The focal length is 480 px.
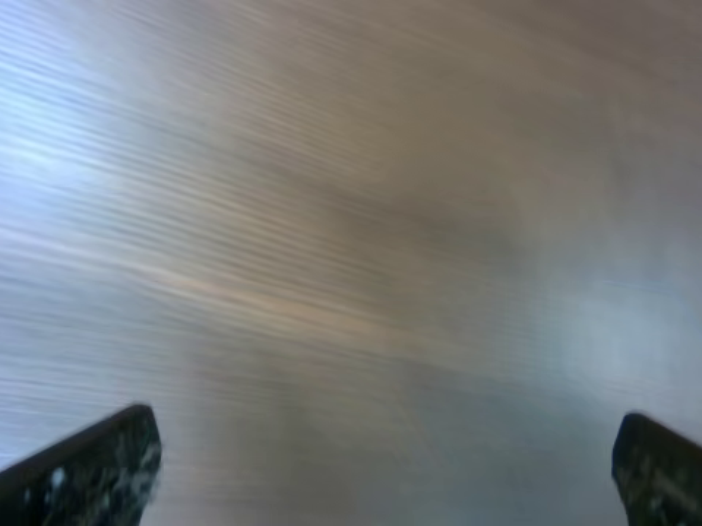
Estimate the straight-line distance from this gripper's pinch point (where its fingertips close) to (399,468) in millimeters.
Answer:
103

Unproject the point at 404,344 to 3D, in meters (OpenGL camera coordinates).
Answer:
(0.021, -0.031, -0.181)

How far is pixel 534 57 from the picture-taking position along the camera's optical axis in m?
0.180

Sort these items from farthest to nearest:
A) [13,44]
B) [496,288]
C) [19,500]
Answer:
1. [496,288]
2. [13,44]
3. [19,500]

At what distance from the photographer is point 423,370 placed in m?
0.183

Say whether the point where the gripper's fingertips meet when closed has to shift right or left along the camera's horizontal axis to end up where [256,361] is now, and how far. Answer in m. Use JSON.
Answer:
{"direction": "left", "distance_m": 0.040}

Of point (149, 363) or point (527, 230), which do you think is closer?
point (149, 363)

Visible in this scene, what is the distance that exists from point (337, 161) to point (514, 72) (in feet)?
0.257

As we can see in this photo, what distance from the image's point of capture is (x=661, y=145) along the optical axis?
0.195m

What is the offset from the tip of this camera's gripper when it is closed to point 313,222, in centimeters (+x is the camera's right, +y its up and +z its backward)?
(-2.0, 4.8, -7.5)

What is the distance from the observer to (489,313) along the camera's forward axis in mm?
186

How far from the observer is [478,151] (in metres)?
0.179

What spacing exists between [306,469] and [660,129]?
20.4 centimetres

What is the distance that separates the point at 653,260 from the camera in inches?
7.87

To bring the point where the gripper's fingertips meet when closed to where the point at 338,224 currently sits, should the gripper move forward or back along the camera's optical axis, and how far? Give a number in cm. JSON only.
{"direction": "forward", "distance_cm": 7.6}

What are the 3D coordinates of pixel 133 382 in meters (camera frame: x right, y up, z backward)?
(-0.072, -0.040, -0.163)

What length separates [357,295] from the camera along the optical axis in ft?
0.575

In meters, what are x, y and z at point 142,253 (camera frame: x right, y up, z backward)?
(-0.067, 0.003, -0.160)

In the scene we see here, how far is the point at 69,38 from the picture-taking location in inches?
5.91

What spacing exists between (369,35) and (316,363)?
0.389 ft

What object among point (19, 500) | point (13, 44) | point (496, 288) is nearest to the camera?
point (19, 500)

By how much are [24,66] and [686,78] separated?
249mm

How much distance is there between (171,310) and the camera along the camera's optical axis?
0.163m

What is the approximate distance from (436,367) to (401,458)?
0.038 metres

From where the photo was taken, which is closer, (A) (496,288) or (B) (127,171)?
(B) (127,171)

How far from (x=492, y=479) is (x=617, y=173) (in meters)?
0.141

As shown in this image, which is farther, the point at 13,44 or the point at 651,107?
the point at 651,107
